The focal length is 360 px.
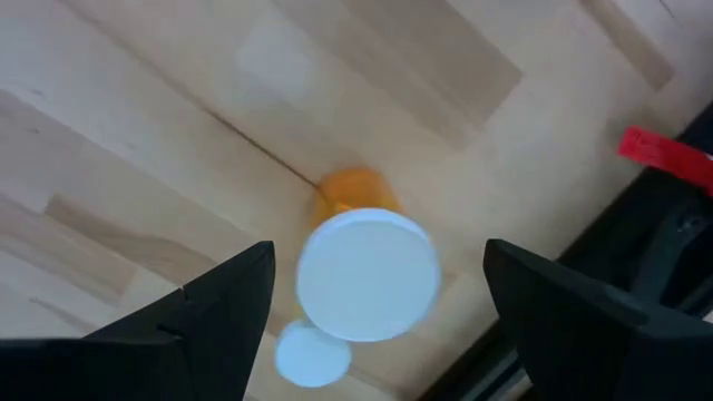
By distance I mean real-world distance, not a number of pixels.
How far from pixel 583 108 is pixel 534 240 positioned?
0.066m

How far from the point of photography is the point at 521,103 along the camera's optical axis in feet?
0.522

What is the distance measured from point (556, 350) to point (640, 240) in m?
0.126

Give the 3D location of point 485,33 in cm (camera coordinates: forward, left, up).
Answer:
(14.9, -5.4, 6.7)

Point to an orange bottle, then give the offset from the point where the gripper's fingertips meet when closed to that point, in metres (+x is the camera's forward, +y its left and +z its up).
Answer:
[368,267], offset (-0.003, 0.007, -0.002)

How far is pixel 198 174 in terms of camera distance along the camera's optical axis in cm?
16.0

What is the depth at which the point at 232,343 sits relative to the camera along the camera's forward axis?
0.077m

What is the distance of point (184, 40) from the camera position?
0.142 metres

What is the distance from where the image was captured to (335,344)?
0.403ft

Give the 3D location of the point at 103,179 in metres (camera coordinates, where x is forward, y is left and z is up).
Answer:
(0.158, 0.111, 0.008)

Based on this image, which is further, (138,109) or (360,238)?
(138,109)

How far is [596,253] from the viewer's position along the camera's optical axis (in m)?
0.174

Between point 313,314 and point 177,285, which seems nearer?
point 313,314

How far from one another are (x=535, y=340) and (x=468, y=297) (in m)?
0.111

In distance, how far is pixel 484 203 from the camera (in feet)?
0.571

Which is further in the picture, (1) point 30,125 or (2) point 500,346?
(2) point 500,346

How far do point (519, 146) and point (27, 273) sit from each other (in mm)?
239

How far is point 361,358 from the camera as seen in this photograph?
0.200 metres
